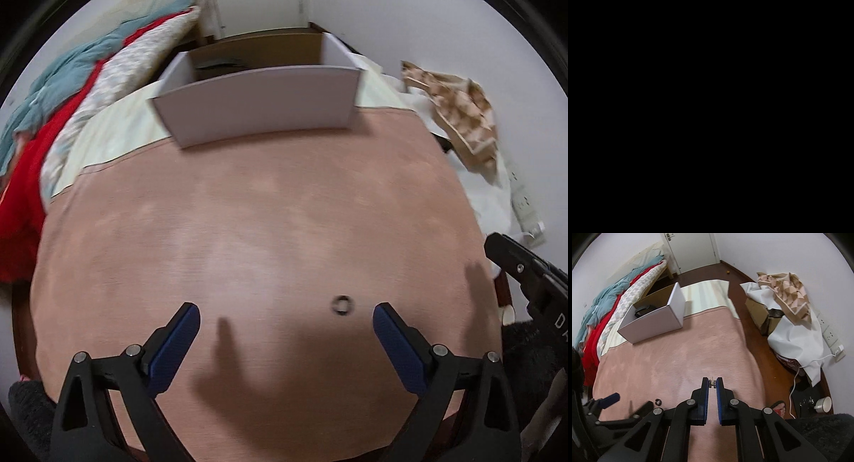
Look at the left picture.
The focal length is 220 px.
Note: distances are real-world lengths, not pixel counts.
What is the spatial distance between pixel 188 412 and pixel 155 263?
0.401 feet

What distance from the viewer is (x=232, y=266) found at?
0.153m

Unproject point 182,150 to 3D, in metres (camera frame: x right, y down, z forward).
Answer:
(-0.109, -0.096, 0.196)

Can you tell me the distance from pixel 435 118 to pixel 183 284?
862 mm

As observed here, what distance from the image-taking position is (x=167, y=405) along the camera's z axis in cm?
11.5

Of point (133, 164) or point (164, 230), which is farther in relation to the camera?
point (133, 164)

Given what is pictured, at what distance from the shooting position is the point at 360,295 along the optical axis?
143 millimetres

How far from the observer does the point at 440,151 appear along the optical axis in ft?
0.620

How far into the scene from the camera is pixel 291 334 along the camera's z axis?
136 mm

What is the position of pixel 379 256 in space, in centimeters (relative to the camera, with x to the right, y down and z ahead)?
(7.0, 1.1, 15.2)

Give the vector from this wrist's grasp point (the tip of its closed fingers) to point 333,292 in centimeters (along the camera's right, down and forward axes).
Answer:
(3.3, 0.1, 1.4)

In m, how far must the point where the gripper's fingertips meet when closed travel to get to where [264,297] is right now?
0.021

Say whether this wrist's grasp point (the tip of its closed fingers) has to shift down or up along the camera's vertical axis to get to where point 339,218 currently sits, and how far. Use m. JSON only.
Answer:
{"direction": "up", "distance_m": 0.052}

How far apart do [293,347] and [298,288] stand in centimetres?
4.1

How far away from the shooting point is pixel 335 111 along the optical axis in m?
0.174

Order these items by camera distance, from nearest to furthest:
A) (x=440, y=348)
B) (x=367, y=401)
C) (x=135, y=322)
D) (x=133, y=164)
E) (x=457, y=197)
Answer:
(x=440, y=348) → (x=367, y=401) → (x=135, y=322) → (x=457, y=197) → (x=133, y=164)

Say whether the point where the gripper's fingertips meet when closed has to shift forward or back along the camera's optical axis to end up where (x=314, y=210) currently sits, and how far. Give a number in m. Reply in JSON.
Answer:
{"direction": "forward", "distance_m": 0.035}

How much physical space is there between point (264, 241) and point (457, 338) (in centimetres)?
17.9

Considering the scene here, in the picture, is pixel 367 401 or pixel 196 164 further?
pixel 196 164

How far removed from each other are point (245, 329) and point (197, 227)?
8.7 centimetres

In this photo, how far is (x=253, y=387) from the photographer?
12.3 centimetres

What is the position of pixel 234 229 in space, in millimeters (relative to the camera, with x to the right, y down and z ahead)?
(-39, -8, 162)

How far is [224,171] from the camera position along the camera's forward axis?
7.17 inches

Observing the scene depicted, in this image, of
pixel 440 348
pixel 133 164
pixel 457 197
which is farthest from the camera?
pixel 133 164

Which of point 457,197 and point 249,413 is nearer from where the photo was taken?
point 249,413

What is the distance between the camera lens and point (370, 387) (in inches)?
4.69

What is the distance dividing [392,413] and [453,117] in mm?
821
